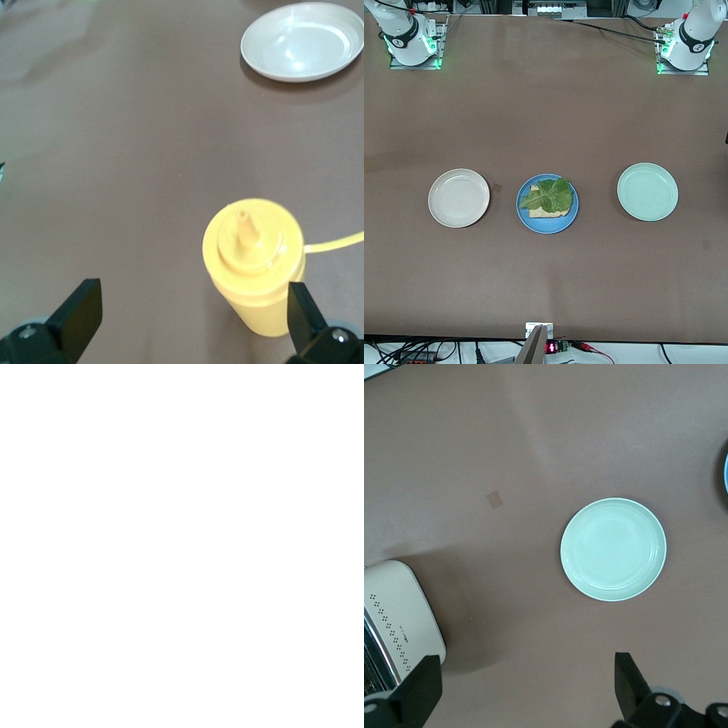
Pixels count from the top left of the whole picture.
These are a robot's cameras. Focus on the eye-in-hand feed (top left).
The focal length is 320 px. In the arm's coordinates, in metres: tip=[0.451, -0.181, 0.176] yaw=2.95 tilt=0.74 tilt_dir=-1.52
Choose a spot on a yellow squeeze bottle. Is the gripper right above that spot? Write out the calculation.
Yellow squeeze bottle: pixel (254, 262)
Where the gripper would land: (247, 334)
Error right in the image ≈ 0.030 m
Error up in the image ≈ 0.014 m
Image right, in the arm's axes = (cos(yaw), sin(yaw)) = (cos(2.95), sin(2.95)) = (-0.982, 0.190)
Image up, in the arm's axes = (-sin(yaw), cos(yaw)) = (-0.190, -0.982)
Move = error right × image right + error up × image up = 0.030 × (-0.982, 0.190) + 0.014 × (-0.190, -0.982) = (-0.032, -0.008) m
Target = tip + move = (0.451, -0.181) + (-0.032, -0.008) = (0.419, -0.189) m
Length of the move = √((-0.032)² + (-0.008)²) = 0.033 m
Lined up (within 0.02 m)? 0.033 ≥ 0.02, so no
